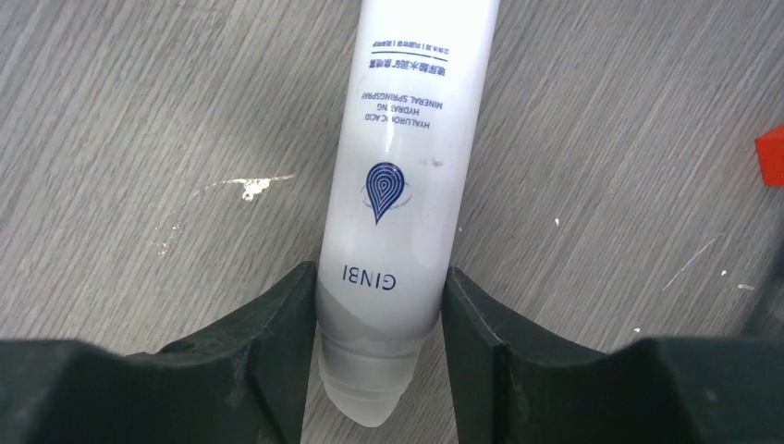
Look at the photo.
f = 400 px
Is the bottle positioned nearer to the camera than the red-and-yellow block at column 771, row 141, or farther away from it? Answer with closer or farther.
closer
When the red-and-yellow block at column 771, row 141 is moved to the bottle, does it go right or left in the photo?
left
Toward the bottle, does the red-and-yellow block at column 771, row 141 need to move up or down in the image?
up
